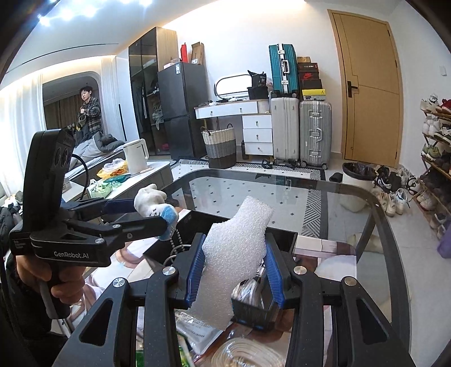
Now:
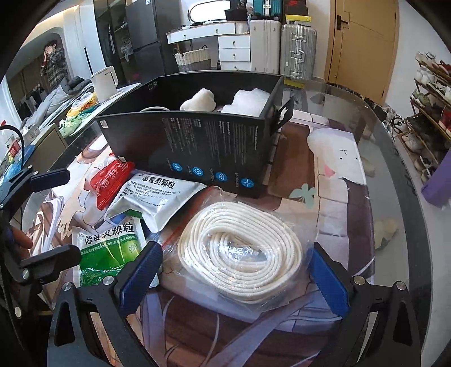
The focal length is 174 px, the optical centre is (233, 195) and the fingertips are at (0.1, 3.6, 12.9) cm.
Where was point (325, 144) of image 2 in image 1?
[328, 276]
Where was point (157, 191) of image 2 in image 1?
[196, 321]
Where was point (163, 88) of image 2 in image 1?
[187, 224]
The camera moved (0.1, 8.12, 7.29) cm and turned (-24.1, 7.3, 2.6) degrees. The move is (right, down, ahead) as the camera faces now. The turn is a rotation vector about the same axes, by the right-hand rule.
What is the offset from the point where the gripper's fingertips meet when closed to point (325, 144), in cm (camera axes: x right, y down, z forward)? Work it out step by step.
Match in image 1: (328, 276)
Lens distortion: too large to triangulate
Depth ~ 19.0 cm
Right of the camera ~ 11.6 cm
Down from the camera ~ -6.5 cm
Offset = (right, down, depth) - fingertips = (11.6, -6.5, 19.0) - (0.1, 3.6, 12.9) = (11.5, -10.1, 6.1) cm
Between the fingers? no
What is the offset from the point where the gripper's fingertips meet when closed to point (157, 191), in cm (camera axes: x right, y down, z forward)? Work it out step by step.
Match in image 1: (196, 321)
Lens distortion: too large to triangulate
Depth ~ 13.8 cm
Right of the camera ~ -6.5 cm
Down from the camera ~ -0.4 cm
Offset = (right, down, depth) - fingertips = (-6.5, -0.4, 13.8) - (0.1, 3.6, 12.9) = (-6.6, -4.0, 0.9) cm
Between the fingers? no
